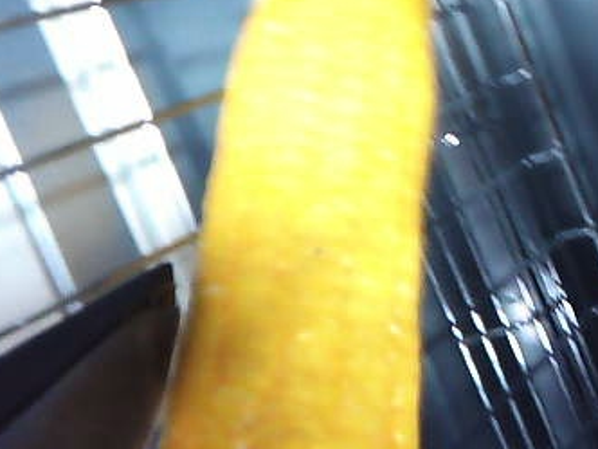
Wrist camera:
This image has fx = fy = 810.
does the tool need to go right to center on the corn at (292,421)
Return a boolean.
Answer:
False
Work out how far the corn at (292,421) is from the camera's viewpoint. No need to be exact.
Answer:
~11 centimetres
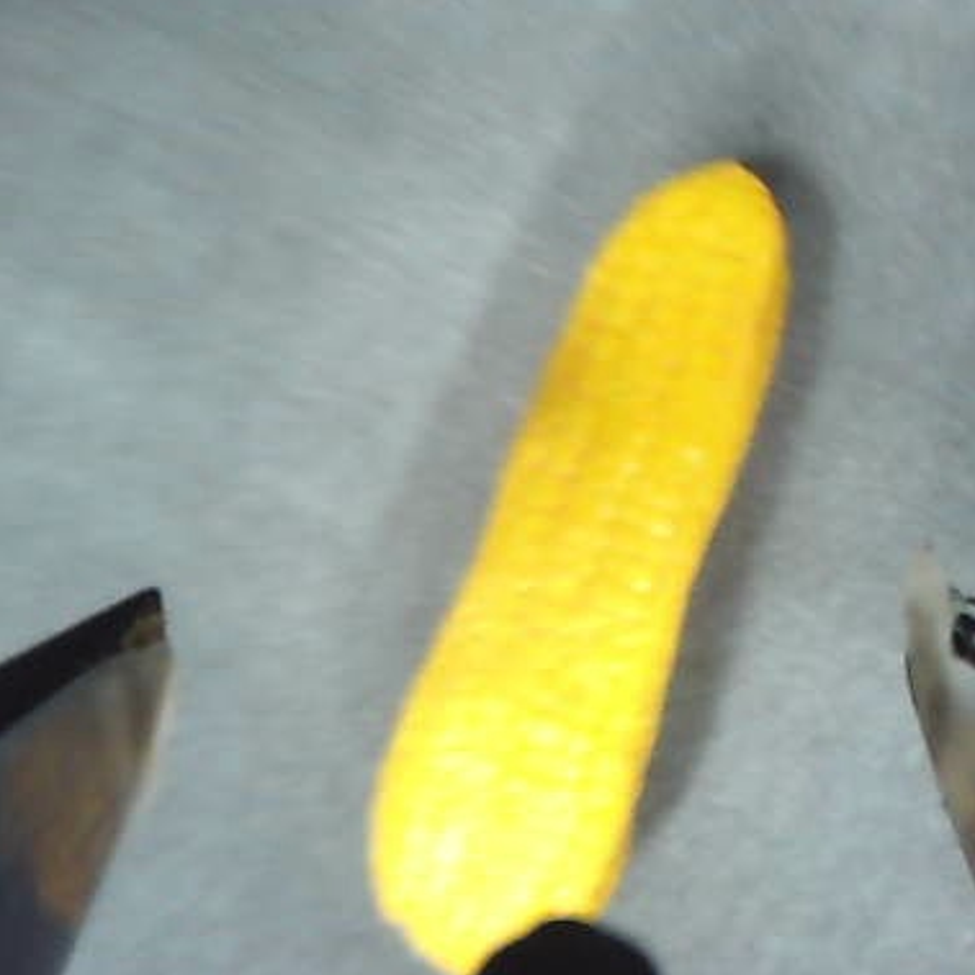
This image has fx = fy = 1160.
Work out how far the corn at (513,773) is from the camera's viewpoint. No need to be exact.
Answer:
~17 centimetres
